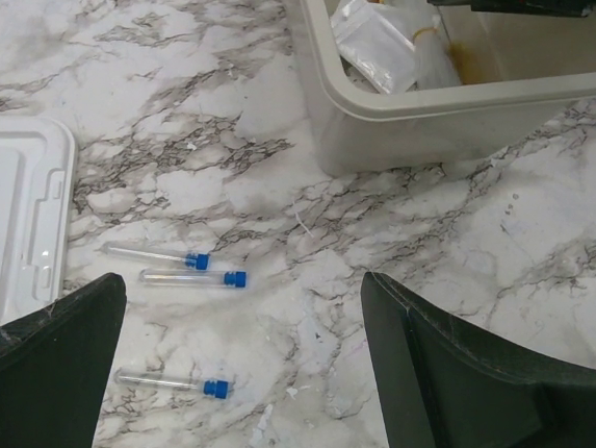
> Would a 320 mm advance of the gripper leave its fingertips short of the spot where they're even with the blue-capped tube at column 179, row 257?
No.
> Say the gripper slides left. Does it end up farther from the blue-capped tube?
No.
